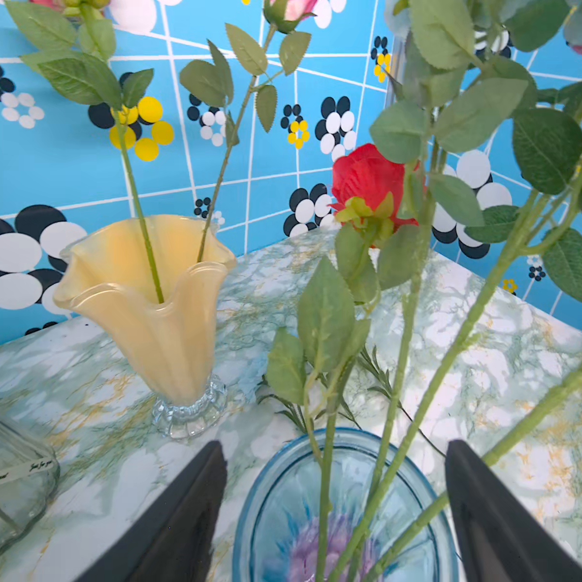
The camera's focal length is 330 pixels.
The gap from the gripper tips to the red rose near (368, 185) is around 17 cm.
